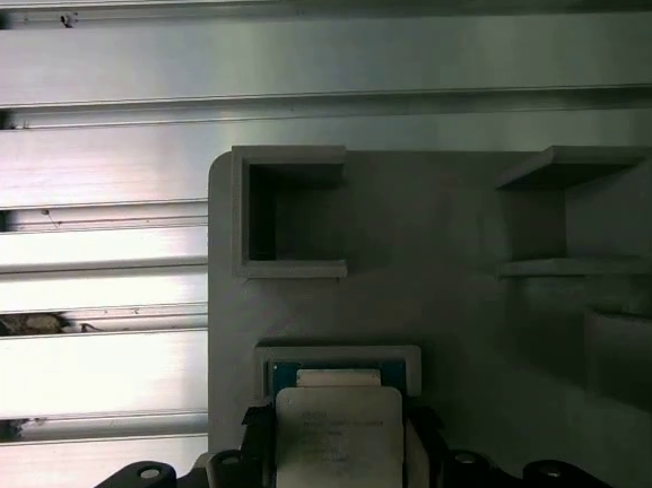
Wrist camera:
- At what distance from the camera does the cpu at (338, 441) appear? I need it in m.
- About 0.143 m.
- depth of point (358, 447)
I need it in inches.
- About 5.7 in.
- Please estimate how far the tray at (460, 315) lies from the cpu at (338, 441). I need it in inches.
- About 2.5 in.
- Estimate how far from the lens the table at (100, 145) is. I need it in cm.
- About 17.0 cm.
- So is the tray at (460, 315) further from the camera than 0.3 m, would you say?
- No.
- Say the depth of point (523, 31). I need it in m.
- About 0.181 m.
